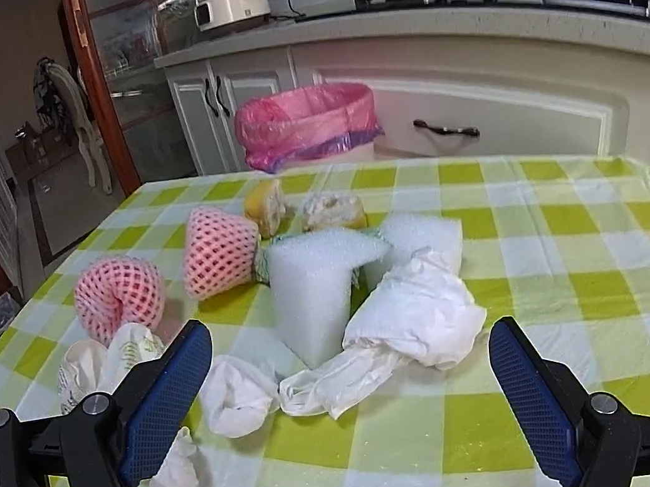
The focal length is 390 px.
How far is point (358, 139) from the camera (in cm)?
61.1
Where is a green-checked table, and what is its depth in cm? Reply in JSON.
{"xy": [568, 248], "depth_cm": 33.1}
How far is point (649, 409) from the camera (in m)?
0.179
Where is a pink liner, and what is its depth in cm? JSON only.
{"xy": [304, 122], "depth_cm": 55.6}
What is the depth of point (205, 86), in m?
1.085
